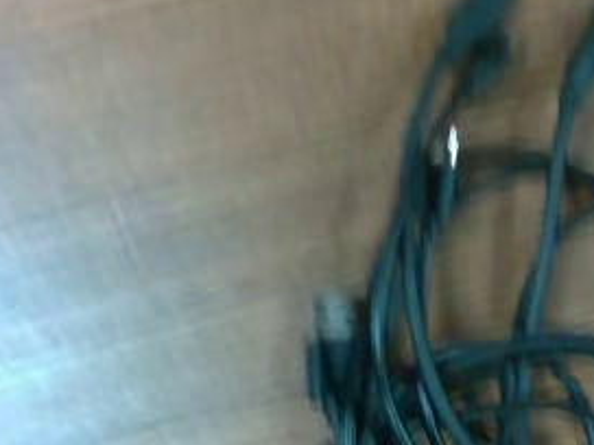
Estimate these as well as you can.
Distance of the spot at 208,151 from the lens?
0.207 meters

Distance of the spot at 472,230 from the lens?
0.191 meters

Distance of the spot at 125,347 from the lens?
0.198 meters

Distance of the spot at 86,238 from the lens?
0.206 meters

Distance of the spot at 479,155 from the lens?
0.196 meters

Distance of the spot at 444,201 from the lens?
0.193 meters

